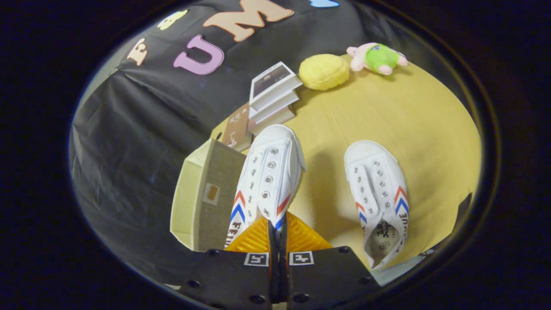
Which is at less depth: the yellow cushion @ 323,72 or the storage box @ 202,202?
=> The storage box
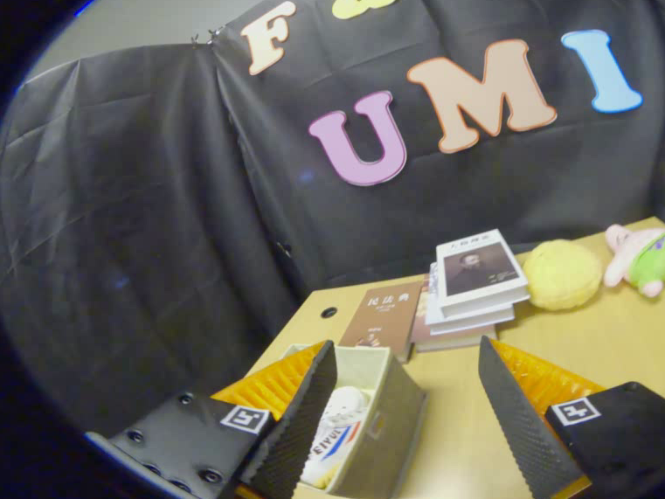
Which is at less depth: the beige fabric storage box @ 395,426 or the point at 584,68?
=> The beige fabric storage box @ 395,426
